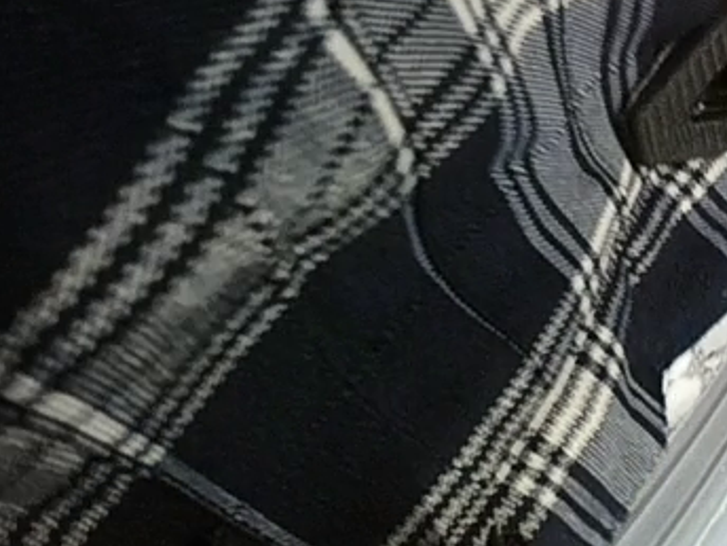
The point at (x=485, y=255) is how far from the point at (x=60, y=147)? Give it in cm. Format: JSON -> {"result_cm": 7.0}
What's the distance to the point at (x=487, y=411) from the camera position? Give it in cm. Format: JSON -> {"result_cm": 11.5}
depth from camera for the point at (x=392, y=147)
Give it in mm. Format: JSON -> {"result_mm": 94}
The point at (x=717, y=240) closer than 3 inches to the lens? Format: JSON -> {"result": false}
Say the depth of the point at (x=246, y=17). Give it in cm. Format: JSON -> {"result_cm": 7.4}
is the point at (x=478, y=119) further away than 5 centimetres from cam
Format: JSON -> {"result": true}
